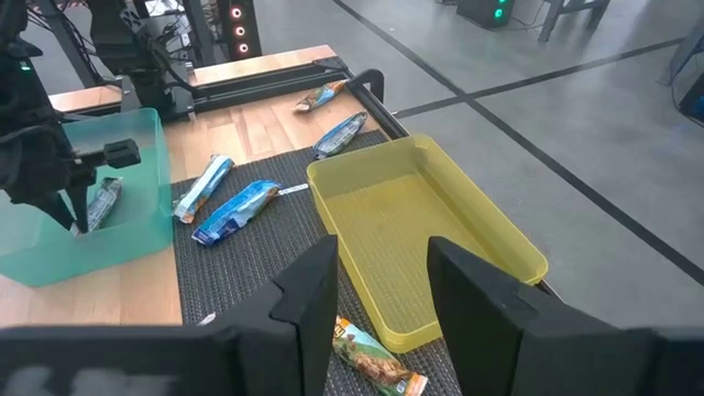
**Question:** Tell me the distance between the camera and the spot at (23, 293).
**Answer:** 0.413 m

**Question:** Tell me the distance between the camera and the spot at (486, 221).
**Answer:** 0.426 m

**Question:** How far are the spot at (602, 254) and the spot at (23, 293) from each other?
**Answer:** 1.745 m

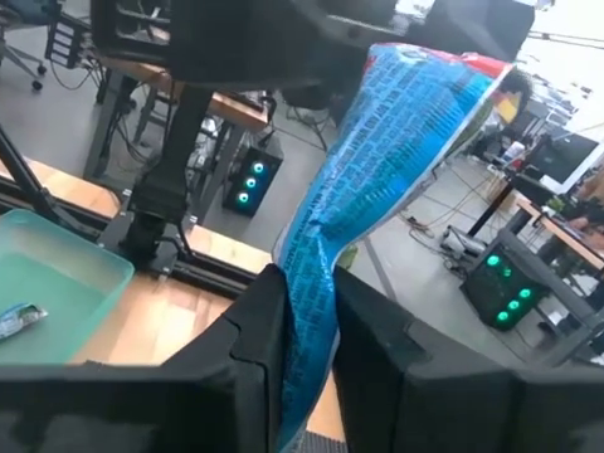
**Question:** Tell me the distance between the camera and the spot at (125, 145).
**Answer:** 2.651 m

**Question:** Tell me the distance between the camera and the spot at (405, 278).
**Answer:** 3.347 m

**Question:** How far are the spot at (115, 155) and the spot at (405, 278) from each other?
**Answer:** 2.360 m

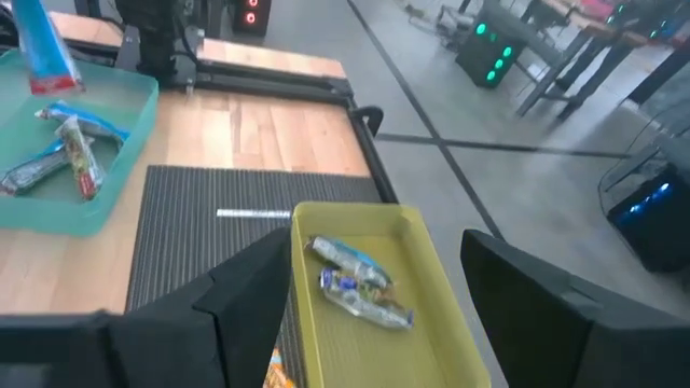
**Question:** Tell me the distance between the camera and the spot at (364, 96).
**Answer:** 2.534 m

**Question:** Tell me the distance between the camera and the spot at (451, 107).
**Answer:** 2.859 m

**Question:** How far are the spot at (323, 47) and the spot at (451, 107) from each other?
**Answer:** 1.159 m

